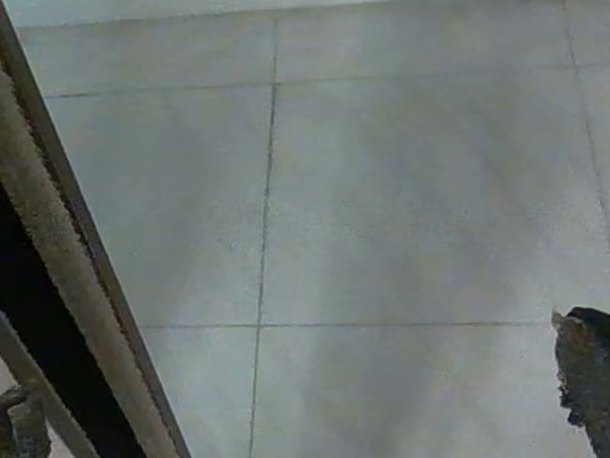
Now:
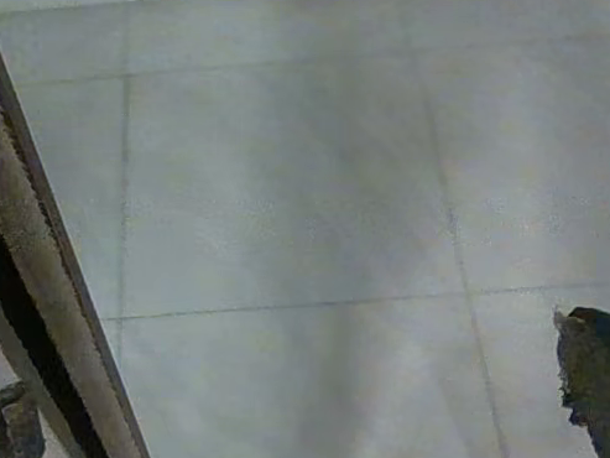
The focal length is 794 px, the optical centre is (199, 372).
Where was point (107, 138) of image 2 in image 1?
[252, 144]
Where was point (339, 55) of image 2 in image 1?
[497, 68]
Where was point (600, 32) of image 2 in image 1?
out of view
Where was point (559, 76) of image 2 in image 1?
out of view
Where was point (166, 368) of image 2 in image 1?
[302, 379]
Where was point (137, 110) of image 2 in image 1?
[284, 118]
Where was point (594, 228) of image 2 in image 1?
out of view
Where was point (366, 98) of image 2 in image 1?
[524, 113]
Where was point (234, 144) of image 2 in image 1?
[382, 155]
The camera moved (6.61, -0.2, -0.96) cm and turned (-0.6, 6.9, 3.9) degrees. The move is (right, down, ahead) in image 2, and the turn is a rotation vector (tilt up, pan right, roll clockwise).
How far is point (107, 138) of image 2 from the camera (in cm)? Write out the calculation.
Same point in image 1: (252, 144)
Lens distortion: small
With the camera's turn undone = (252, 144) rotated by (0.6, -6.9, -3.9) degrees = (140, 135)
Shift in x = 140 − 107 = 33 px
Pixels from centre = 140 − 199 = -59 px
Depth = (focal length × move right − pixels from centre × move ahead) / shift = (794 × 6.61 − (-59) × (-0.96)) / 33 = (5248.34 − 56.64) / 33 = 5191.7 / 33 = 157.3 cm
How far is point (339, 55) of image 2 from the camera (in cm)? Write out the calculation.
Same point in image 1: (497, 68)
Lens distortion: small
With the camera's turn undone = (497, 68) rotated by (0.6, -6.9, -3.9) degrees = (373, 53)
Shift in x = 373 − 339 = 34 px
Pixels from centre = 373 − 199 = 174 px
Depth = (focal length × move right − pixels from centre × move ahead) / shift = (794 × 6.61 − 174 × (-0.96)) / 34 = (5248.34 − (-167.04)) / 34 = 5415.38 / 34 = 159.3 cm
